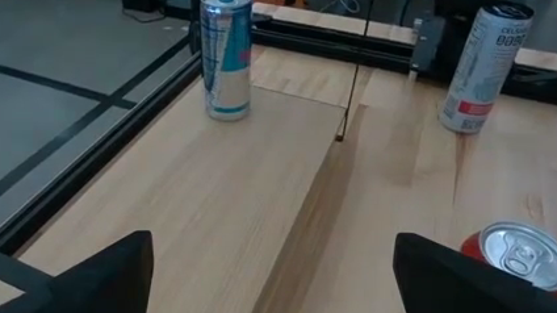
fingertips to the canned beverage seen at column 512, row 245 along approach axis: 145 mm.
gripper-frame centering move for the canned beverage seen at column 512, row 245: 161 mm to the right, then 76 mm down.
